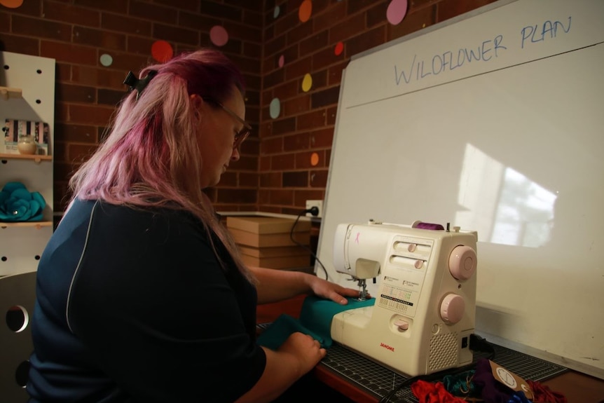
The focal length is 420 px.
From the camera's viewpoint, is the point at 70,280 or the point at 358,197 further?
the point at 358,197

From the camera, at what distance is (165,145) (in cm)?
85

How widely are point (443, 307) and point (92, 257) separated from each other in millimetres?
732

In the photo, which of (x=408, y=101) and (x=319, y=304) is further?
(x=408, y=101)

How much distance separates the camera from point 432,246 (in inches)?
37.5

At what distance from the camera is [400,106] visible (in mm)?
1643

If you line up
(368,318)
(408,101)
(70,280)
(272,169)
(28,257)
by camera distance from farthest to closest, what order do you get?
1. (272,169)
2. (28,257)
3. (408,101)
4. (368,318)
5. (70,280)

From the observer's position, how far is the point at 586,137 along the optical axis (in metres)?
1.10

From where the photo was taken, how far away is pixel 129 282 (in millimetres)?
681

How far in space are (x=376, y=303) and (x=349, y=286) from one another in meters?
0.72

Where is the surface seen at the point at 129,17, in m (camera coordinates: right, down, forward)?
(-0.95, -1.01, 2.28)

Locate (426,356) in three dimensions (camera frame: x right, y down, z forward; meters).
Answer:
(0.28, 0.35, 0.93)

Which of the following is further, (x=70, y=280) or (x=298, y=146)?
(x=298, y=146)

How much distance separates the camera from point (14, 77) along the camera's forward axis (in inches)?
79.1

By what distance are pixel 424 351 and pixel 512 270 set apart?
1.53ft

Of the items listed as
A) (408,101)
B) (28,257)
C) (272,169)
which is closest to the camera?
(408,101)

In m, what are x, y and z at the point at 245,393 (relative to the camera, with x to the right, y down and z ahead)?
(-0.11, 0.38, 0.81)

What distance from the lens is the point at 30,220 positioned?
2.00 meters

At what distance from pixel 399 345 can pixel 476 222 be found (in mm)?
562

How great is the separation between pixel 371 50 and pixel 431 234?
3.67 feet

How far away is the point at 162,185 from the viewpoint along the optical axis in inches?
32.3

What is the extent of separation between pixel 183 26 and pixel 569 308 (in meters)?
2.33

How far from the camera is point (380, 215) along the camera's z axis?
1.67 metres
